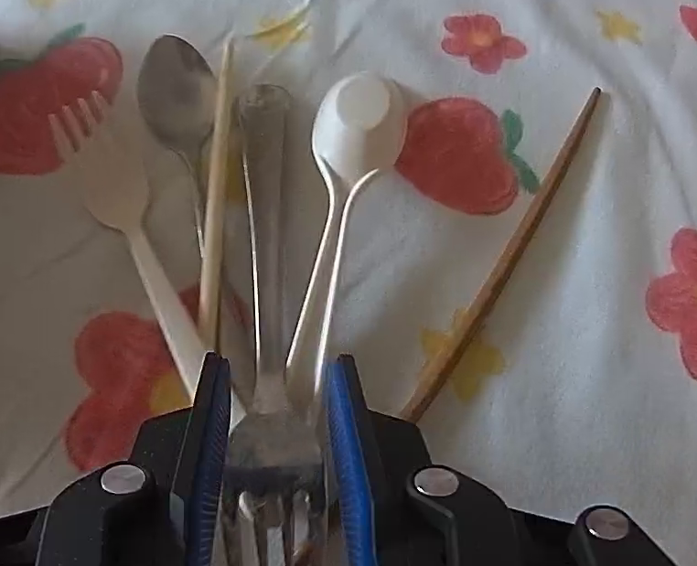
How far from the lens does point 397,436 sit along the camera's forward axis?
98 mm

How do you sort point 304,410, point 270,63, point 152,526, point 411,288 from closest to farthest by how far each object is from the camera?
1. point 152,526
2. point 304,410
3. point 411,288
4. point 270,63

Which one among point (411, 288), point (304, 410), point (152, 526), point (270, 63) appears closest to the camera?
point (152, 526)

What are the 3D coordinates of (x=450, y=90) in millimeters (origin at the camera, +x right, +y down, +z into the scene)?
(40, -72, 202)

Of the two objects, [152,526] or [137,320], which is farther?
[137,320]

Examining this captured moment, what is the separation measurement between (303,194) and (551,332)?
9.0 centimetres

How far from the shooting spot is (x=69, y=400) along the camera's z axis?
15.1 cm

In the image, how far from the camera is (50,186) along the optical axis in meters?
0.179

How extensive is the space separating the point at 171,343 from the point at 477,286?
0.305 feet

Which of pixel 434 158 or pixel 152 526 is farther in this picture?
pixel 434 158

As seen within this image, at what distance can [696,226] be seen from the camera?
0.602 ft

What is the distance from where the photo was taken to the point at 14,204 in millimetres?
176

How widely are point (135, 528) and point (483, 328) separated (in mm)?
119

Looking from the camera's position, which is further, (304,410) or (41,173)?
(41,173)

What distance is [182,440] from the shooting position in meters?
0.092

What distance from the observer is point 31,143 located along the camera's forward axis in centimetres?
18.7

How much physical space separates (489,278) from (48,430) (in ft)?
0.466

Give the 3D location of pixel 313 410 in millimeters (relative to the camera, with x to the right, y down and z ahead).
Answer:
(-9, 34, 148)

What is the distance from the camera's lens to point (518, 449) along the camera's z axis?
152 millimetres

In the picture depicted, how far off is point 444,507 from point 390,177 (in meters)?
0.128

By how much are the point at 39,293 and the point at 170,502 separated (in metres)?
0.116

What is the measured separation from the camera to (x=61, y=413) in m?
0.149

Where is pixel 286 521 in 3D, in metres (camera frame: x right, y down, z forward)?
(-0.014, 0.061, 0.133)
